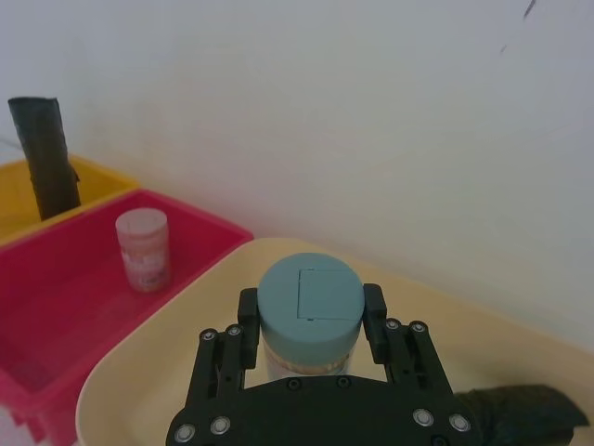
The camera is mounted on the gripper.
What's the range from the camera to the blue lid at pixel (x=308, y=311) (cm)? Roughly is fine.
16
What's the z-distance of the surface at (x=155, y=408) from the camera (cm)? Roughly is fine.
28
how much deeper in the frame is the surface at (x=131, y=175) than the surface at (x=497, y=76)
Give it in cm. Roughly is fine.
27
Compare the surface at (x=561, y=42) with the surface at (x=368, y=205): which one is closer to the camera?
surface at (x=561, y=42)
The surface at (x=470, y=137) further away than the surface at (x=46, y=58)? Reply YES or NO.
NO
